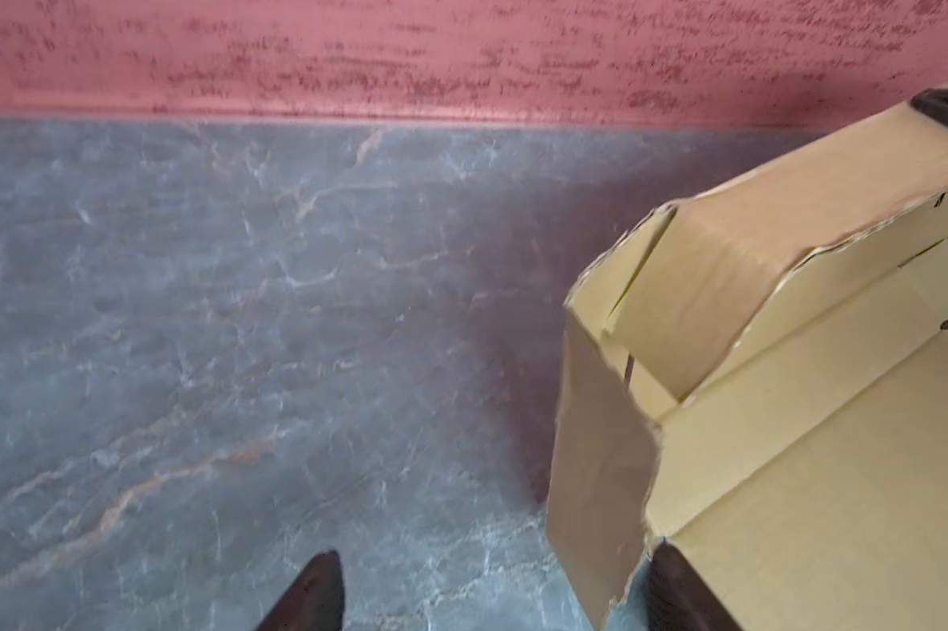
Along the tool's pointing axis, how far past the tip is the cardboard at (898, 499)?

About 6.3in

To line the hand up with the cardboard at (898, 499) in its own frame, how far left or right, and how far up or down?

Right 9.2in / down 6.5in

